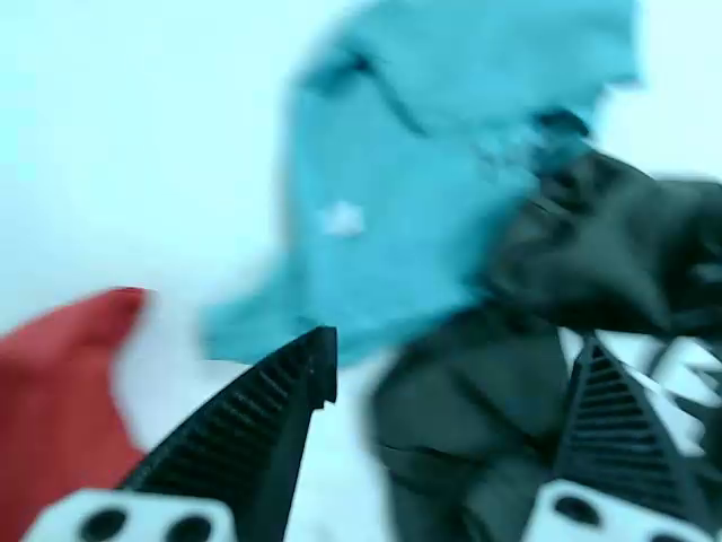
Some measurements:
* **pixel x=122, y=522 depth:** 2.9 inches.
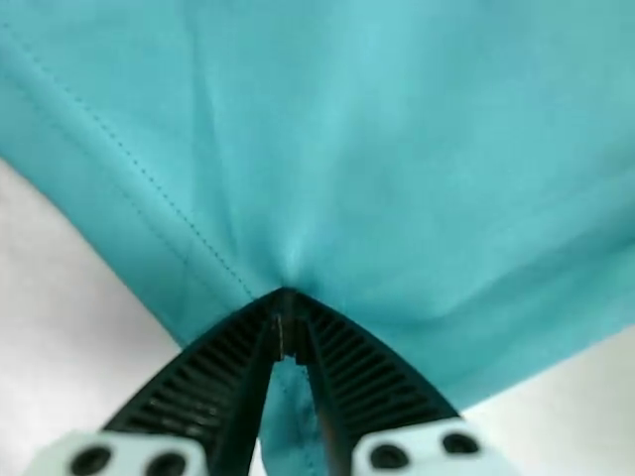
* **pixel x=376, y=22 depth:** 4.3 inches.
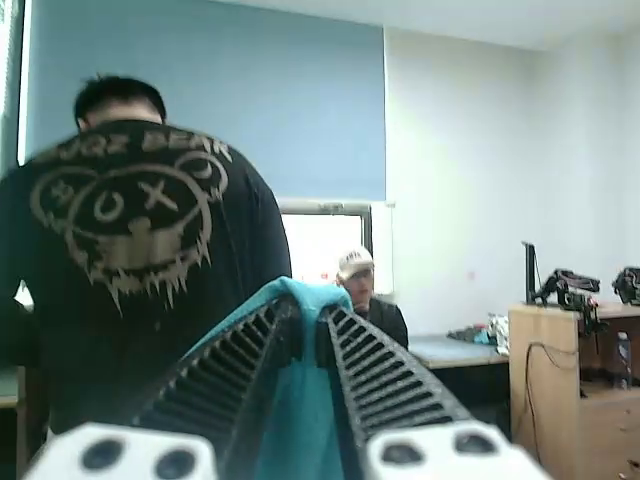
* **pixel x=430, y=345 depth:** 86.1 inches.
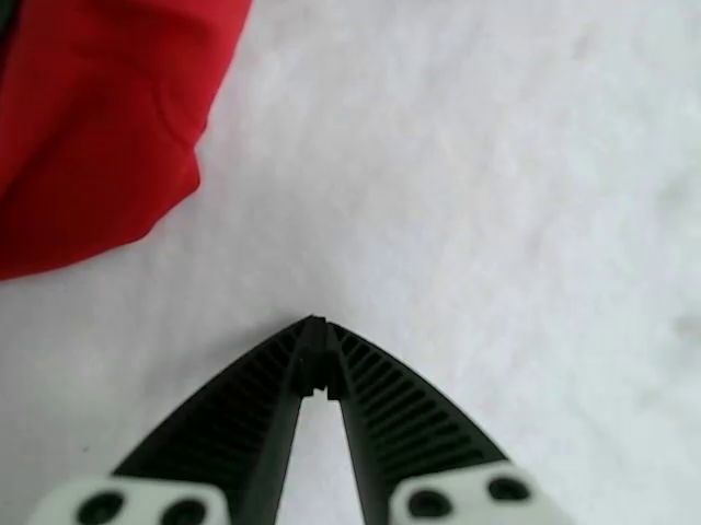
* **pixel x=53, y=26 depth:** 3.2 inches.
